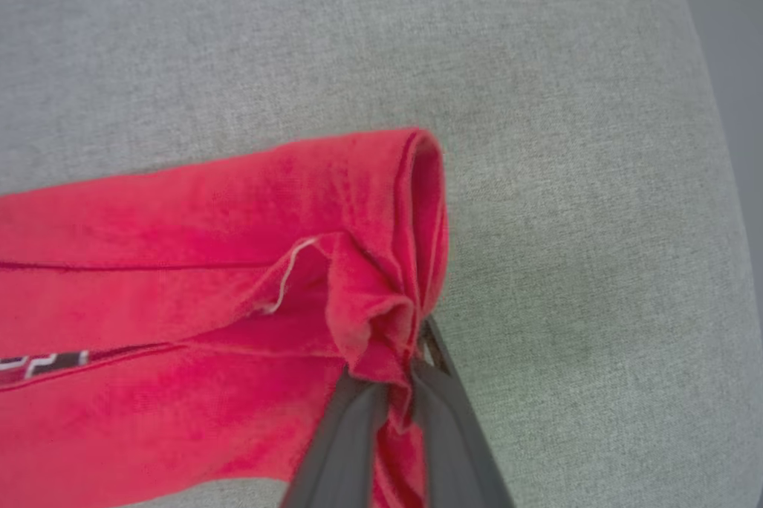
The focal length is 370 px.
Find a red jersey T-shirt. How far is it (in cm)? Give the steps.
Position in the image: (180, 284)
Edge pixels: (183, 167), (183, 489)
Size in pixels = 489 - 167 = 322 px
Real size ≈ 12.3 cm
Distance from the camera = focal length × real size / size in pixels = 370 × 12.3 / 322 = 14.1 cm
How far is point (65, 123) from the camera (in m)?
0.150
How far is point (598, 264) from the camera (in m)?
0.149
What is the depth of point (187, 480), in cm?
13.7
